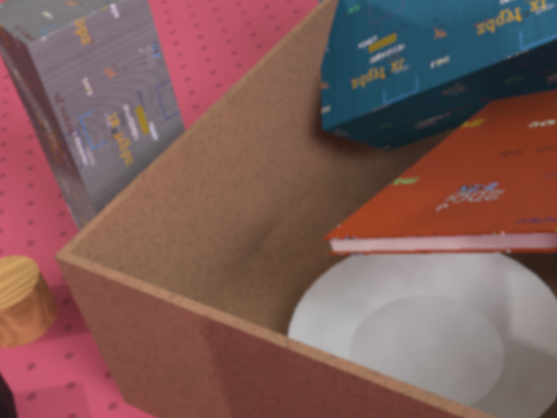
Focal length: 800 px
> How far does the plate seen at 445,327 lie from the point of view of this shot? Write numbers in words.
Four hundred fifty-seven millimetres
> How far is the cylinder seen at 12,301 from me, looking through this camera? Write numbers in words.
Four hundred eighty-nine millimetres
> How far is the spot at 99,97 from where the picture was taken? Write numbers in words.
Four hundred forty-three millimetres
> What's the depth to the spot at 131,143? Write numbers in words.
Four hundred seventy-one millimetres
